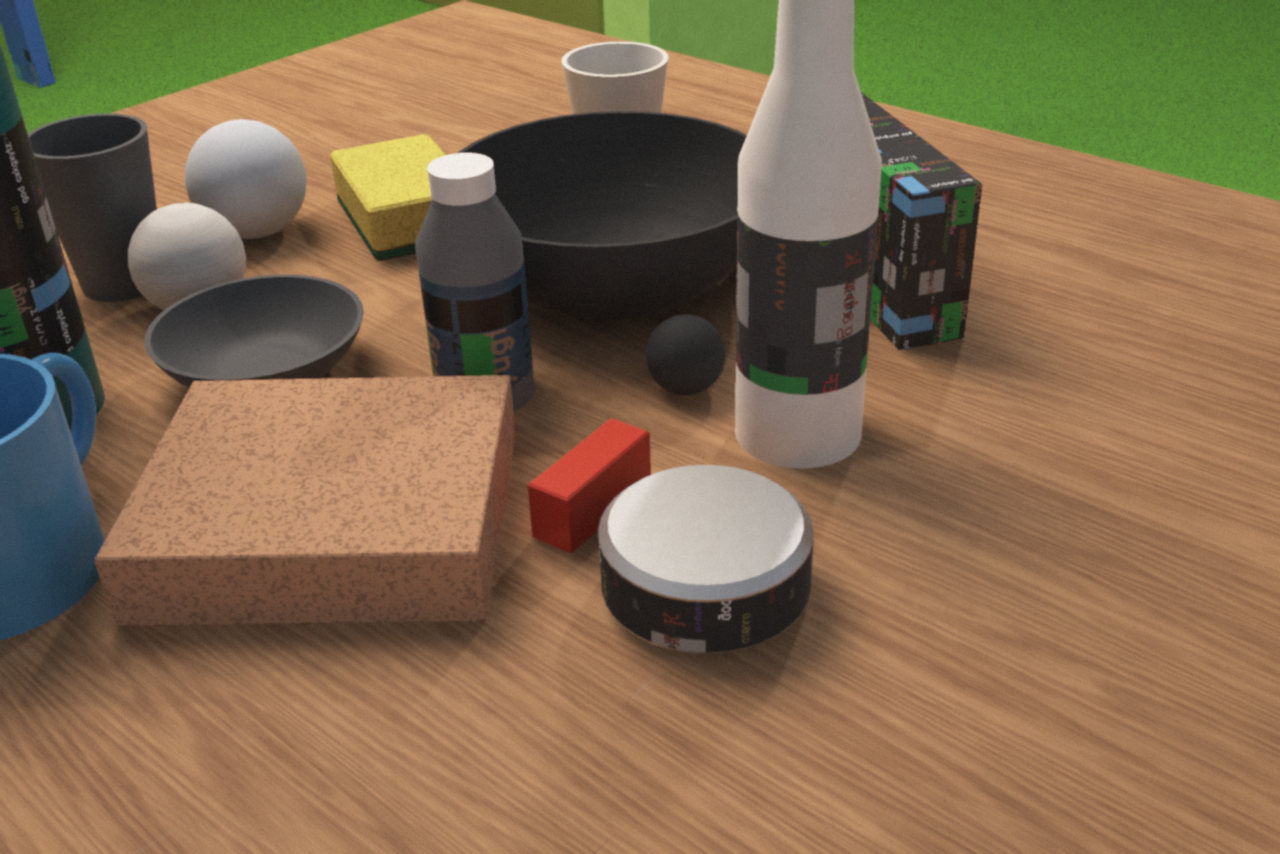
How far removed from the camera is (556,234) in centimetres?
80.4

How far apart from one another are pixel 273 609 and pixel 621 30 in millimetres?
1556

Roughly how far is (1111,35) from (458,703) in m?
3.069

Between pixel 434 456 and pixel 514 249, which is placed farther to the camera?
pixel 514 249

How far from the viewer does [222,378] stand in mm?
639

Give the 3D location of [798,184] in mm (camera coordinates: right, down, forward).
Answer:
(64, -98, 539)

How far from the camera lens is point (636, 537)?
520 millimetres

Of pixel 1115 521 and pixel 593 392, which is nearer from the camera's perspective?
pixel 1115 521

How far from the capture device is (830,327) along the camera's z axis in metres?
0.575

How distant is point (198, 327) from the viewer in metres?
0.710

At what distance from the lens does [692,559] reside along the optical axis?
50.8 centimetres

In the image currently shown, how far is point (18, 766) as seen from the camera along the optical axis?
1.566 ft

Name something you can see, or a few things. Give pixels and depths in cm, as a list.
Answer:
- ball [183, 253]: 71.5 cm
- block [587, 484]: 56.0 cm

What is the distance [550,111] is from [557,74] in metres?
0.084

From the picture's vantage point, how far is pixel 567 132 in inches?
31.86

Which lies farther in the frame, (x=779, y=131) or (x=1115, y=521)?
(x=1115, y=521)

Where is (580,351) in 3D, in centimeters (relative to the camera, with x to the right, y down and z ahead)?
(-3.2, -4.0, 71.0)

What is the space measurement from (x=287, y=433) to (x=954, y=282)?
0.340 meters
